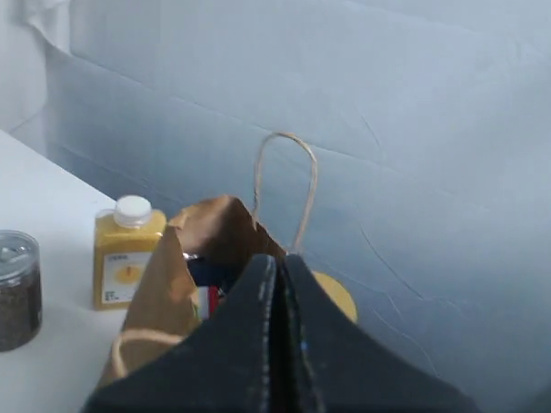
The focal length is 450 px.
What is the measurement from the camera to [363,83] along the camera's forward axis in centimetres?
73.9

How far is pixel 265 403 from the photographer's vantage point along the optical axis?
5.4 cm

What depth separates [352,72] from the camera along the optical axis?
73.9cm

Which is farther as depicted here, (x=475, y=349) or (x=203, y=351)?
(x=475, y=349)

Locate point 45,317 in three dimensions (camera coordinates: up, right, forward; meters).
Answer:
(-0.131, -0.274, 0.542)

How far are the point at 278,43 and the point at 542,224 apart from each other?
0.521m

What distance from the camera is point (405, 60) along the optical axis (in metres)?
0.696

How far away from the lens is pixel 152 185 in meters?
1.024

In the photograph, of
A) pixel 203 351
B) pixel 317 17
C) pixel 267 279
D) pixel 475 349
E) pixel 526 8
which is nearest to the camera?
pixel 203 351

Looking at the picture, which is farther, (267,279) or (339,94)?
(339,94)

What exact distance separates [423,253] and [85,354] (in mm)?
583

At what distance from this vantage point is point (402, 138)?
29.72 inches

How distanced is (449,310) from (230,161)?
0.511 meters

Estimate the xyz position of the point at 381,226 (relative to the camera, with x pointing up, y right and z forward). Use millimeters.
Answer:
(-37, 198, 842)

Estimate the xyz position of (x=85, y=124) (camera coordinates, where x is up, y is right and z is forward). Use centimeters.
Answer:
(18.9, -43.7, 102.7)

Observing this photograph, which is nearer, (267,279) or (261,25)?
(267,279)

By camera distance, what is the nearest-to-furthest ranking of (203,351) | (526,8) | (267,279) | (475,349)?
(203,351)
(267,279)
(526,8)
(475,349)

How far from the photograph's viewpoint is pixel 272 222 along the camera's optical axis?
0.939m

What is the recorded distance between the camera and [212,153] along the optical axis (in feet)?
3.024

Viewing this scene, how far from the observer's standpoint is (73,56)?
3.119 ft

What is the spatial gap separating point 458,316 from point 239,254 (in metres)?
0.575

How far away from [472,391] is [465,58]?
2.155ft

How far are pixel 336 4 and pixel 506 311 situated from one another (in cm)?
60.4
